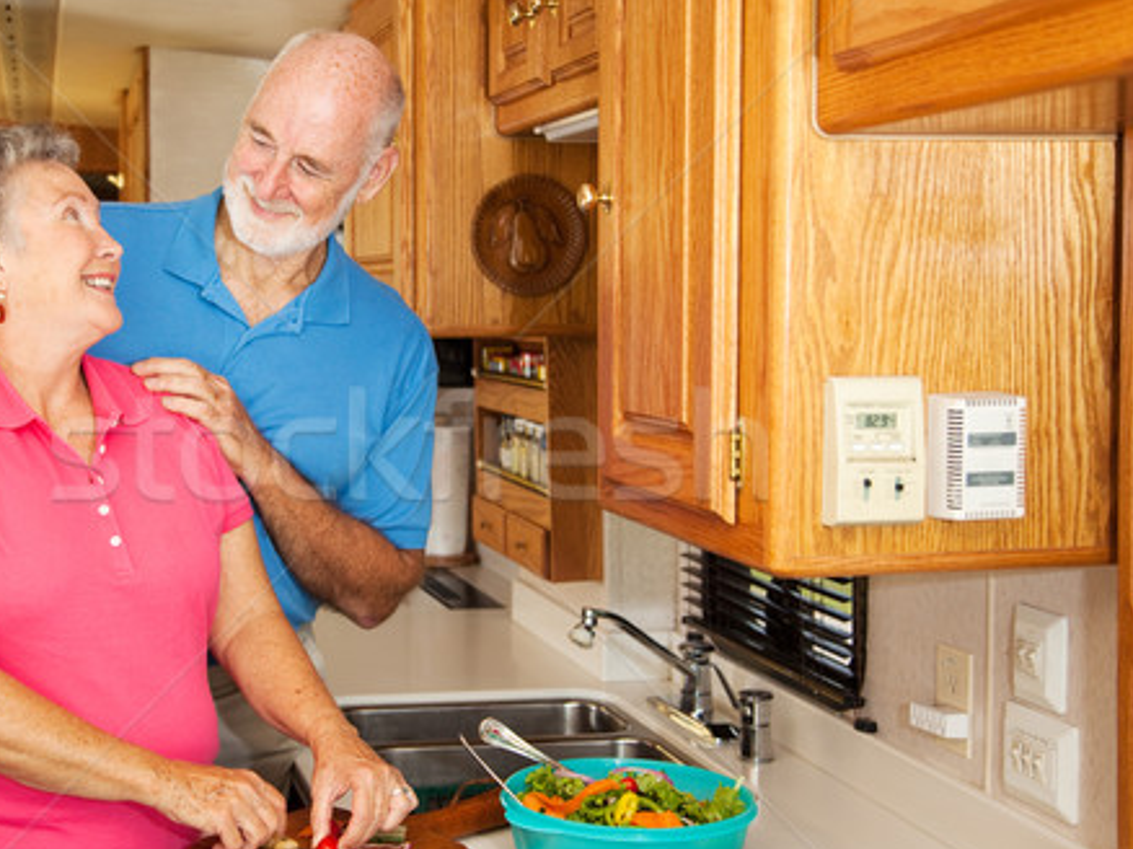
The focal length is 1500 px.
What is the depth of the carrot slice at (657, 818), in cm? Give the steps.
Edge pixels: (631, 821), (683, 821)
Physical span across the line of sight ~ 5.0 cm
Apparent span = 683 - 631 = 52 px
Depth = focal length * physical span / apparent span = 1500 * 5.0 / 52 = 144.2 cm
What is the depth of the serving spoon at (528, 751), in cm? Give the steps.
Edge pixels: (479, 725), (588, 780)
Physical span across the line of sight ~ 13.6 cm
Apparent span = sqrt((588 - 479)**2 + (780 - 725)**2) = 122 px
Depth = focal length * physical span / apparent span = 1500 * 13.6 / 122 = 167.2 cm
